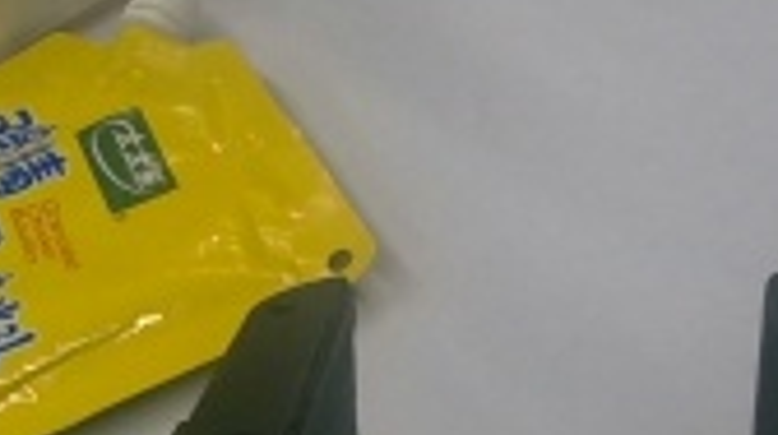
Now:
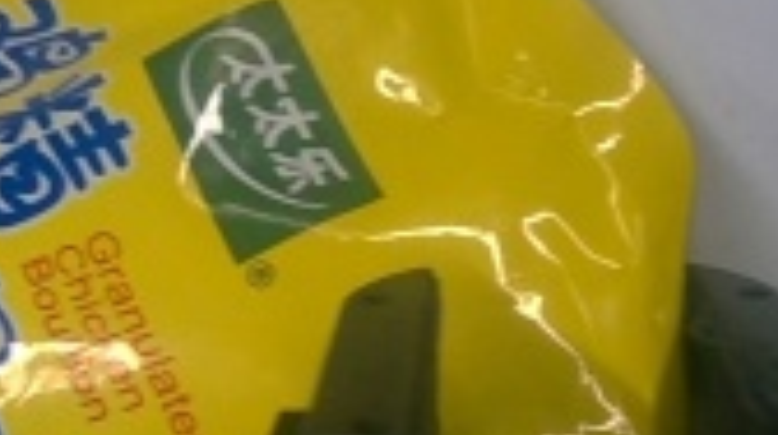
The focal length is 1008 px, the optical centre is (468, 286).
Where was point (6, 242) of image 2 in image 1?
[2, 203]
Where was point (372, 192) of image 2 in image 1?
[176, 186]
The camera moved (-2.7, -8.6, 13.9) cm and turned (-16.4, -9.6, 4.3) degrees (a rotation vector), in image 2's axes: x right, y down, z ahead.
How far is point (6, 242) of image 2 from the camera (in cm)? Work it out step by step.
Same point in image 1: (2, 203)
Lens distortion: small
With the camera's turn undone = (2, 203) rotated by (16.4, 9.6, -4.3) degrees = (158, -58)
Shift in y = -58 - 242 = -300 px
Pixels from centre = -58 - 286 = -344 px
Depth = (focal length * move down - pixels from centre * move ahead) / shift = (1008 * (-8.6) - (-344) * 13.9) / (-300) = (-8668.8 - (-4781.6)) / (-300) = -3887.2 / (-300) = 13.0 cm
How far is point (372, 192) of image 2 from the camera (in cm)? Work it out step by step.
Same point in image 1: (176, 186)
Lens distortion: small
With the camera's turn undone = (176, 186) rotated by (16.4, 9.6, -4.3) degrees = (322, -96)
Shift in y = -96 - 192 = -288 px
Pixels from centre = -96 - 286 = -382 px
Depth = (focal length * move down - pixels from centre * move ahead) / shift = (1008 * (-8.6) - (-382) * 13.9) / (-288) = (-8668.8 - (-5309.8)) / (-288) = -3359 / (-288) = 11.7 cm
